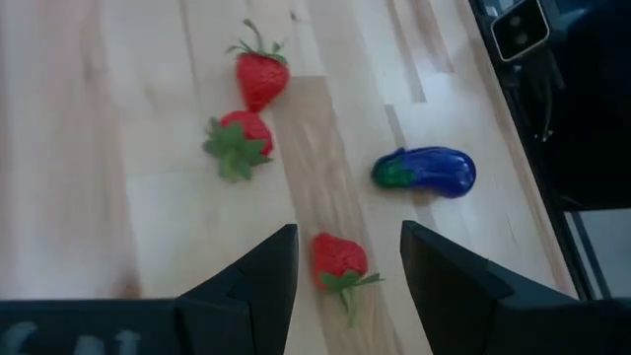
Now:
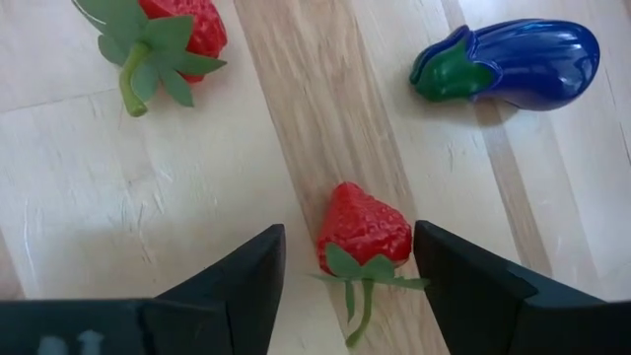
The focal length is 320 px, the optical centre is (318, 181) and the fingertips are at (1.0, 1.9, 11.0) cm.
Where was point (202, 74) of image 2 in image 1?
[257, 164]
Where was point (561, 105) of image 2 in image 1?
[460, 195]
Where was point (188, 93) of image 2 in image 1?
[249, 173]
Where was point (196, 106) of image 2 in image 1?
[249, 179]
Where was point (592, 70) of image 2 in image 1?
[473, 178]
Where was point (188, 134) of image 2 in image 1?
[243, 195]
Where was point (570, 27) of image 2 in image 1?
[461, 154]
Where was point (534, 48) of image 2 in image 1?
[441, 163]
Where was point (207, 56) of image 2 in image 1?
[264, 155]
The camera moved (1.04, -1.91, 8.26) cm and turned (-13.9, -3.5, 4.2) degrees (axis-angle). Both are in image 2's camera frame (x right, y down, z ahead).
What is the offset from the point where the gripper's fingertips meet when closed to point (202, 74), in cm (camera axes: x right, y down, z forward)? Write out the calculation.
Match in image 1: (257, 164)
Lens distortion: small
With the camera's turn undone = (257, 164) rotated by (13.9, 3.5, -4.2) degrees = (271, 88)
Parallax in x = 271 - 202 = 69 px
Pixels from centre = 271 - 318 = -47 px
Depth = (focal length × move right - pixels from centre × move ahead) / parallax = (320 × 1.04 - (-47) × 8.26) / 69 = (332.8 - (-388.22)) / 69 = 721.02 / 69 = 10.4 cm
Right of the camera = (x - centre x) × depth / focal length = (202 - 318) × 10.4 / 320 = -3.8 cm
Down from the camera = (y - centre y) × depth / focal length = (74 - 181) × 10.4 / 320 = -3.5 cm
Offset = (right, down, depth) - fingertips = (-3.8, -3.5, 10.4) - (1.0, 1.9, 11.0) = (-4.8, -5.4, -0.6) cm
If I closed now, would that point be between the fingertips? no
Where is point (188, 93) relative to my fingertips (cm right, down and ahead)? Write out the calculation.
Match in image 1: (249, 173)
Lens distortion: small
With the camera's turn undone = (249, 173) rotated by (13.9, 3.5, -4.2) degrees = (264, 98)
Parallax in x = 264 - 188 = 76 px
Pixels from centre = 264 - 318 = -54 px
Depth = (focal length × move right - pixels from centre × move ahead) / parallax = (320 × 1.04 - (-54) × 8.26) / 76 = (332.8 - (-446.04)) / 76 = 778.84 / 76 = 10.2 cm
Right of the camera = (x - centre x) × depth / focal length = (188 - 318) × 10.2 / 320 = -4.1 cm
Down from the camera = (y - centre y) × depth / focal length = (93 - 181) × 10.2 / 320 = -2.8 cm
Offset = (right, down, depth) - fingertips = (-4.1, -2.8, 10.2) - (1.0, 1.9, 11.0) = (-5.1, -4.7, -0.8) cm
If I closed now, would that point be between the fingertips? no
